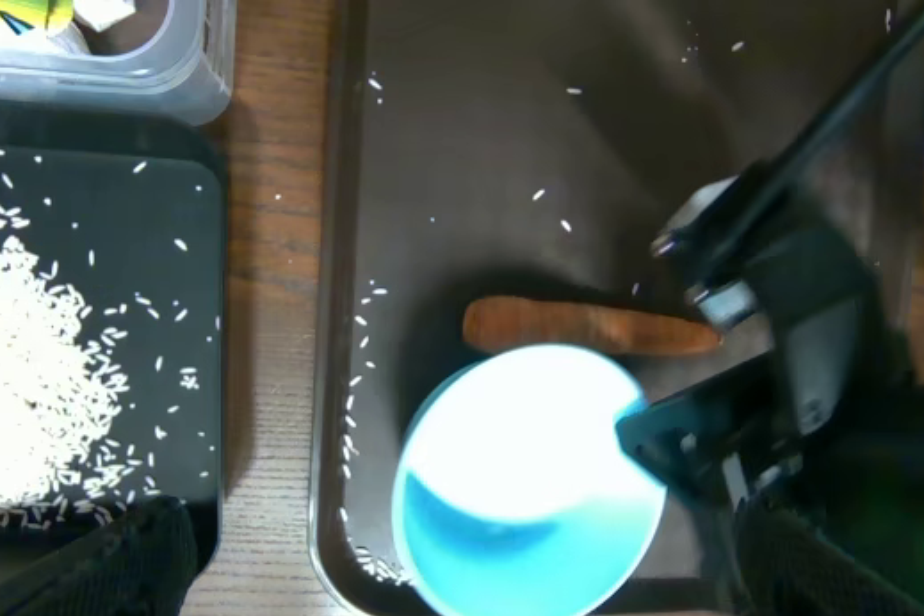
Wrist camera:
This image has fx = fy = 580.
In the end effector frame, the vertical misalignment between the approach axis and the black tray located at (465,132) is 0.032 m up.
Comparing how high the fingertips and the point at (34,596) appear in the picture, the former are higher.
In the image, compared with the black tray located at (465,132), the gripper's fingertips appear lower.
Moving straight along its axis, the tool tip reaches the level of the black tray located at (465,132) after 0.209 m.
